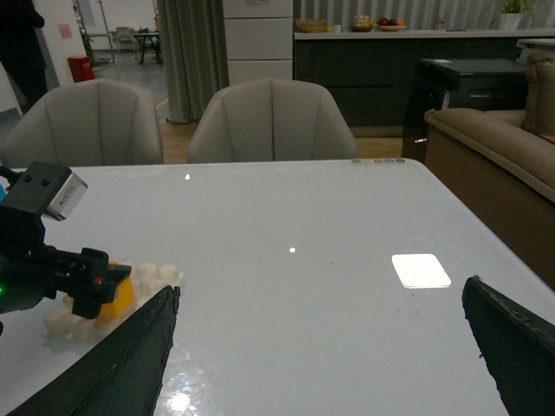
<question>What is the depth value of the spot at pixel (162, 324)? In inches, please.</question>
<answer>3.5 in</answer>
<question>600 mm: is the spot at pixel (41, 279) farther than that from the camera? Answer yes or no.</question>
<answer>No</answer>
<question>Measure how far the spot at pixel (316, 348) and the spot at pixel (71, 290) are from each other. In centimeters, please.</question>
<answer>26.6 cm</answer>
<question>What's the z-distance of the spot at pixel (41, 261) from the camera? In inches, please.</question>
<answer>11.8 in</answer>
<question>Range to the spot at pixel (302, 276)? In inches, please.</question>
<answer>20.0 in</answer>
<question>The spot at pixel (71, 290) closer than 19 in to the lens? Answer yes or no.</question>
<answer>Yes</answer>
